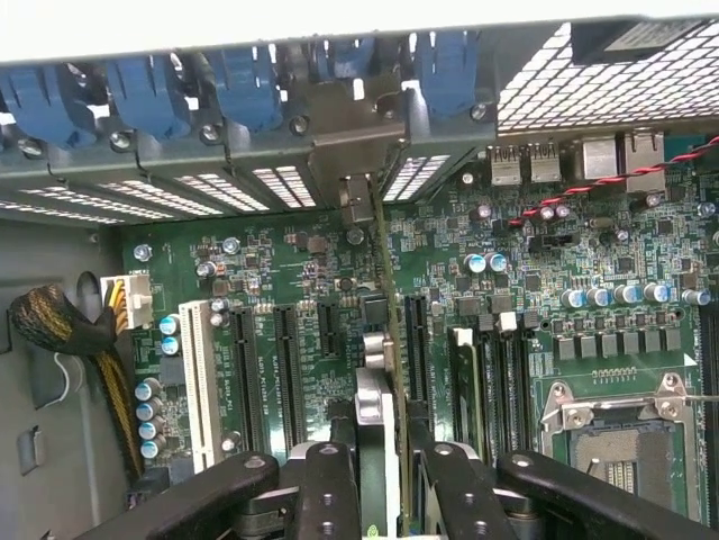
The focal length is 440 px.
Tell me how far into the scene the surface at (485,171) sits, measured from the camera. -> approx. 20.3 cm
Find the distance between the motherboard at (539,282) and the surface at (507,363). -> approx. 4.2 cm
